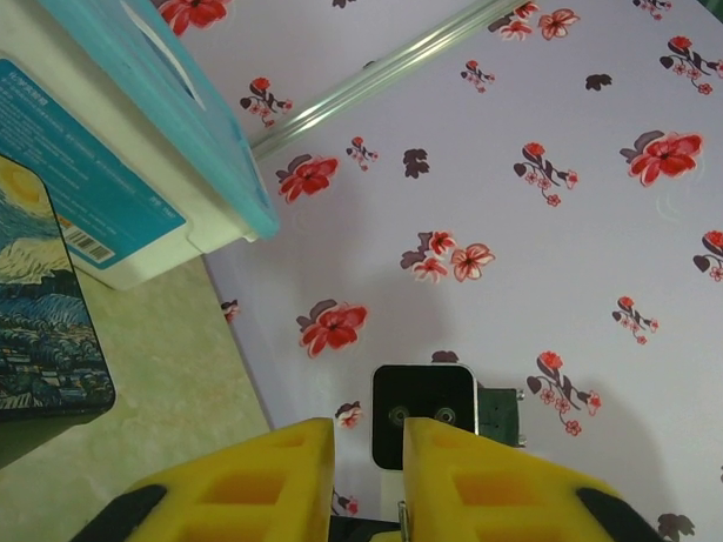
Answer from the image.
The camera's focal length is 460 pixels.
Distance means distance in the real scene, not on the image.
Can you measure point [231, 420] to point [347, 299]? Answer in a sentence.
Answer:
They're about 271 millimeters apart.
What's the z-distance of point [221, 186] from the camera? Tell me briefly.
Answer:
Close to 400 millimeters.
From where the camera sits, does point [231, 420] lie nearer than point [113, 301]? Write 1 for yes and 0 for no.
Answer:
0
Tell me the distance from the camera to point [161, 219]. Answer in a sentence.
Answer:
Its depth is about 423 millimeters.
Calculate the distance from point [341, 339] to point [370, 338]. Tell me briefly.
Answer:
48 millimeters or so.
Guess how far point [347, 299] is from the lens. Answer in a sentence.
Answer:
Point [347, 299] sits about 756 millimeters away.
What's the range from the camera to point [370, 338]? Tell me briefly.
Answer:
731 millimeters or so.
